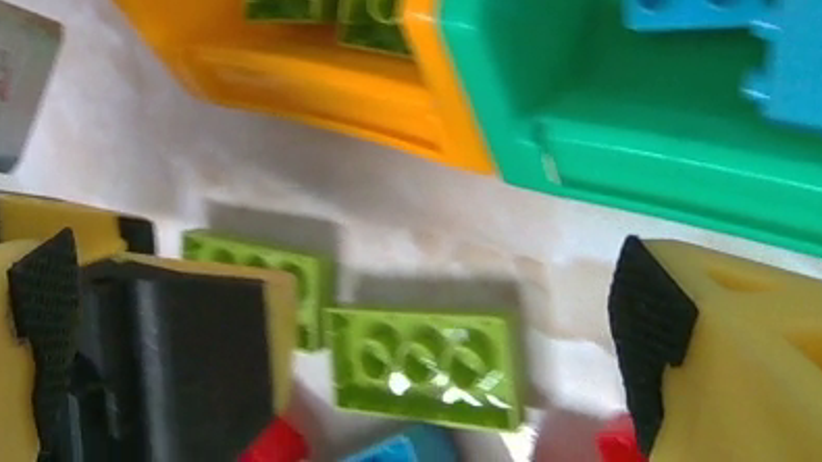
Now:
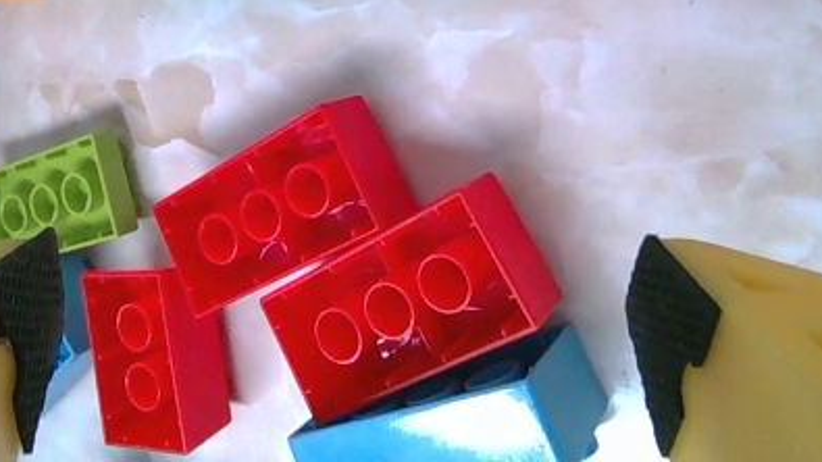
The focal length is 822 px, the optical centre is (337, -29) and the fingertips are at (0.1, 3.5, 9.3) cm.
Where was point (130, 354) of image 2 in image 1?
out of view
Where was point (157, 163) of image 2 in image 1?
[557, 357]
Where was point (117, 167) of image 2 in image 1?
[512, 351]
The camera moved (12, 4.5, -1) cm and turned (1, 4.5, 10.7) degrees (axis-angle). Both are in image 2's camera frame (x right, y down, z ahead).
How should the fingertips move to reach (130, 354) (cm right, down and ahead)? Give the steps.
Same point in image 1: out of view, so can't triangulate
Estimated depth ~ 22.7 cm
Right of the camera = (x - centre x) * depth / focal length = (130 - 337) * 22.7 / 822 = -5.7 cm
Down from the camera = (y - centre y) * depth / focal length = (354 - (-29)) * 22.7 / 822 = 10.6 cm
From the fingertips = (right, down, depth) - fingertips = (-5.7, 10.6, 22.7) - (0.1, 3.5, 9.3) = (-5.8, 7.1, 13.4) cm
Between the fingers? no
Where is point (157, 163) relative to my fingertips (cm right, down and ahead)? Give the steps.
Same point in image 1: (557, 357)
Lens distortion: small
With the camera's turn undone = (557, 357) rotated by (-1, -4.5, -10.7) degrees = (559, 325)
Parallax in x = 559 - 157 = 402 px
Pixels from centre = 559 - 337 = 222 px
Depth = (focal length * move right - pixels from centre * move ahead) / parallax = (822 * 12 - 222 * (-1)) / 402 = (9864 - (-222)) / 402 = 10086 / 402 = 25.1 cm
Right of the camera = (x - centre x) * depth / focal length = (157 - 337) * 25.1 / 822 = -5.5 cm
Down from the camera = (y - centre y) * depth / focal length = (163 - (-29)) * 25.1 / 822 = 5.9 cm
From the fingertips = (right, down, depth) - fingertips = (-5.5, 5.9, 25.1) - (0.1, 3.5, 9.3) = (-5.6, 2.4, 15.8) cm
Between the fingers? no
